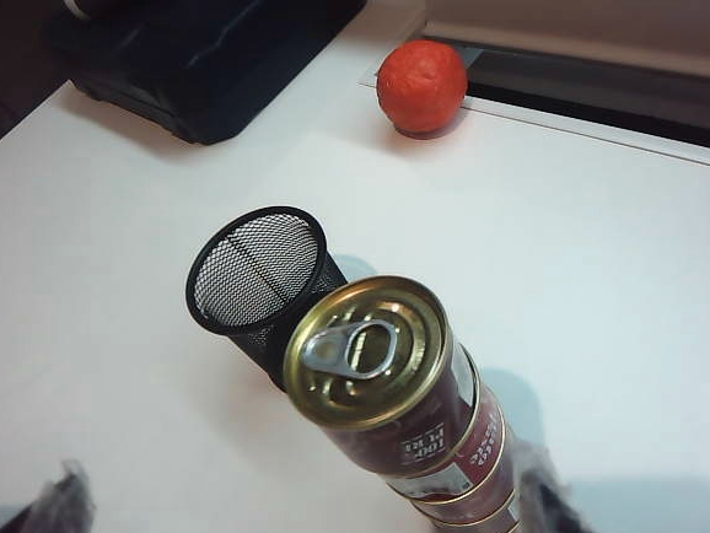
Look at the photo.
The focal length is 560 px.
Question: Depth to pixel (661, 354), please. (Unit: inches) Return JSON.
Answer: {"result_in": 12.3}

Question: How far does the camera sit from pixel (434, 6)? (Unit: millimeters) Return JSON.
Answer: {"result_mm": 564}

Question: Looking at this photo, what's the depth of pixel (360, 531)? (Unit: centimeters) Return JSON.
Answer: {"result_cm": 31.5}

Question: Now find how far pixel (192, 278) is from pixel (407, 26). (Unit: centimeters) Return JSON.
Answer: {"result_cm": 39.7}

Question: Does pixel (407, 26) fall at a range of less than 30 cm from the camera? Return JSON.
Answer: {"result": false}

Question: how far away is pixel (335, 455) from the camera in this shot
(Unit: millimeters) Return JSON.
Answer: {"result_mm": 346}

